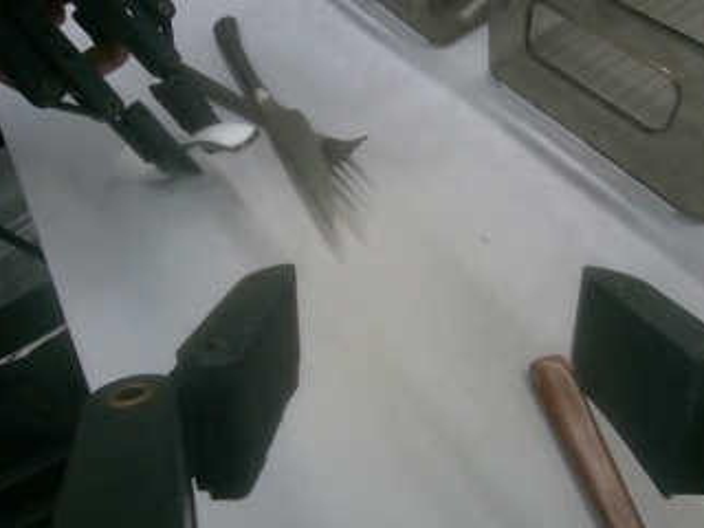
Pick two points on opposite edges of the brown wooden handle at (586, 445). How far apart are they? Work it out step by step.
True span ≈ 1.4 cm
Edges: (567, 454), (601, 438)
Apparent span = √((601 − 567)² + (454 − 438)²) = 38 px
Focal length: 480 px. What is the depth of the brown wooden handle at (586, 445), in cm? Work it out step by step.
Depth = focal length × true span ÷ apparent span = 480 × 1.4 ÷ 38 = 17.7 cm
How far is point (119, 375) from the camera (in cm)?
22.4
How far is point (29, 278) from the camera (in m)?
1.191
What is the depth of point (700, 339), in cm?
7.1
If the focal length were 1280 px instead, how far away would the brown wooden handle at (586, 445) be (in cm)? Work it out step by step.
Depth = focal length × true span ÷ apparent span = 1280 × 1.4 ÷ 38 = 47.2 cm
